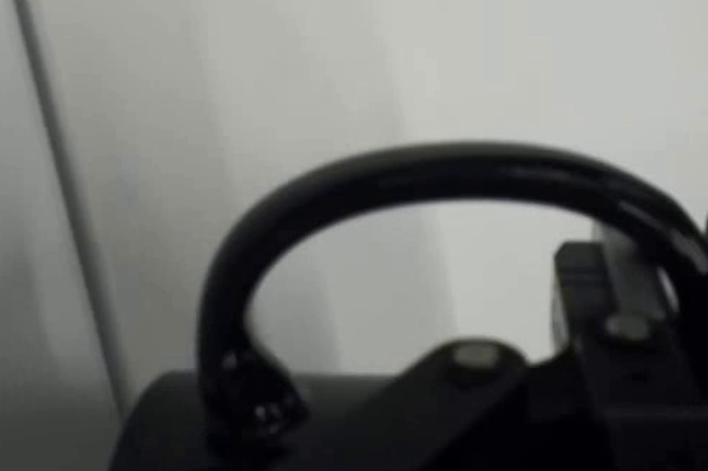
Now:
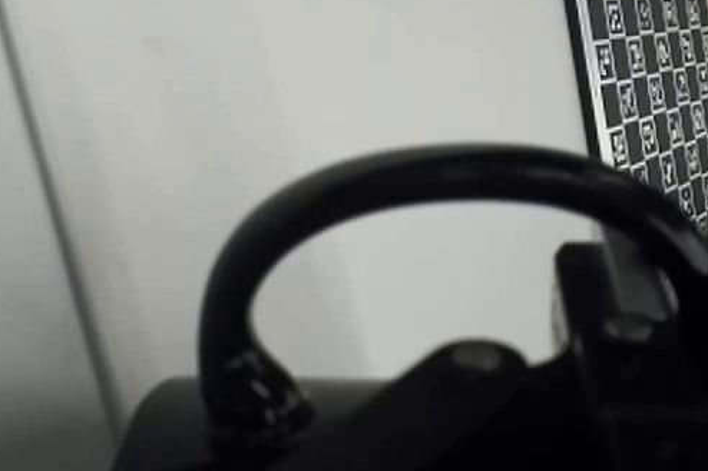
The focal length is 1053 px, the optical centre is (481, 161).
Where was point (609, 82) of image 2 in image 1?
out of view
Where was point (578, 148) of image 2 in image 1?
out of view
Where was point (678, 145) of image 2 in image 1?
out of view
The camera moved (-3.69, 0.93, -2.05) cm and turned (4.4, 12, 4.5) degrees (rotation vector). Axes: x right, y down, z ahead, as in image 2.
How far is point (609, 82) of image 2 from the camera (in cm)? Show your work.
In image 1: out of view, so can't triangulate
Estimated depth ≈ 50.3 cm
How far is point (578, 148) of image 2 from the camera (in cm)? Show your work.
In image 1: out of view, so can't triangulate
Estimated depth ≈ 46.8 cm
